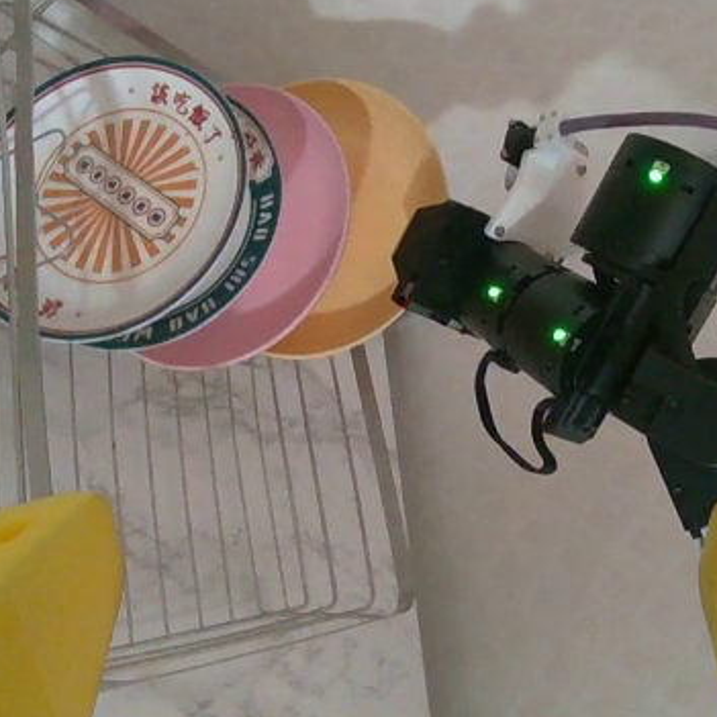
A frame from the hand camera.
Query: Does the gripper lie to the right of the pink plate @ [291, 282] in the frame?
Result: Yes
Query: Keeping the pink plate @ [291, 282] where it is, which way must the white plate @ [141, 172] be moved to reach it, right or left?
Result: right
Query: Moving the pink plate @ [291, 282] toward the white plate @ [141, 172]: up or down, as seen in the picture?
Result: up
